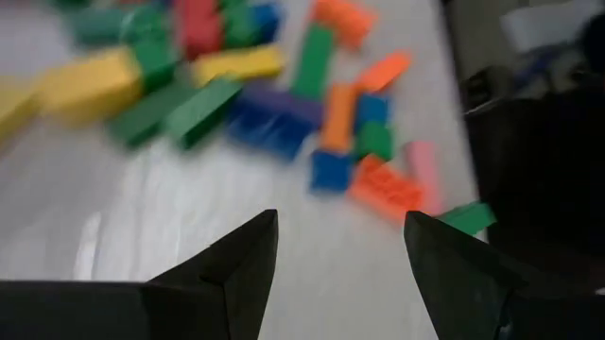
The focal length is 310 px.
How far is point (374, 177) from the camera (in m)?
0.26
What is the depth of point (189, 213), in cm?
23.2
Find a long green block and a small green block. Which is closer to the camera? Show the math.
Long green block: pixel (133, 127), depth ≈ 22.4 cm
Small green block: pixel (374, 137), depth ≈ 26.9 cm
Depths: 22.4 < 26.9
Answer: long green block
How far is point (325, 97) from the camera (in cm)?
28.8
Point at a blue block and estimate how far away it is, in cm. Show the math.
Pixel: (333, 165)
Edges: (312, 169), (351, 174)
Size in pixels = √((351 − 312)² + (174 − 169)²) = 39 px
Actual size ≈ 3.4 cm
Depth = focal length × actual size ÷ size in pixels = 310 × 3.4 ÷ 39 = 27.0 cm
